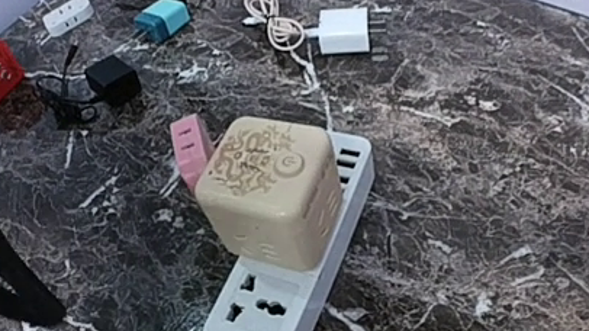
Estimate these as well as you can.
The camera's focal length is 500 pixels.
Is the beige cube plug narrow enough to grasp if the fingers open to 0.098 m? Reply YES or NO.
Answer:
YES
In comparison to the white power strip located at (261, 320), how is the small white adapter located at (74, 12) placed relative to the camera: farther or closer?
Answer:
Farther
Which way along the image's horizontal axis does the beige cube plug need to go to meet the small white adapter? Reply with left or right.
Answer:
Left
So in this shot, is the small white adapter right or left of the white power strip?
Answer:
Left
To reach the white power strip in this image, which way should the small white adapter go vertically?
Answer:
Down
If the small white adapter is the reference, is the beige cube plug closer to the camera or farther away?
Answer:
Closer
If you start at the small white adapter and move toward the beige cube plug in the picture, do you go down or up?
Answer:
Down
